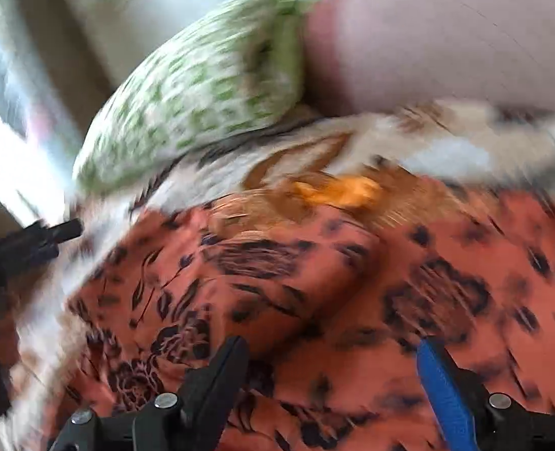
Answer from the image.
Operator: is the camera less than 0.4 meters away from pixel (194,234)
Robot: Yes.
Operator: is the camera less than 0.19 meters away from pixel (179,110)
Robot: No.
Operator: is the camera less than 0.5 meters away from pixel (347,224)
Robot: Yes.
Operator: is the camera less than 0.9 meters away from pixel (275,148)
Robot: Yes.
Operator: is the camera less than 0.21 meters away from pixel (519,115)
Robot: No.
Operator: is the camera less than 0.1 meters away from pixel (305,446)
Robot: No.
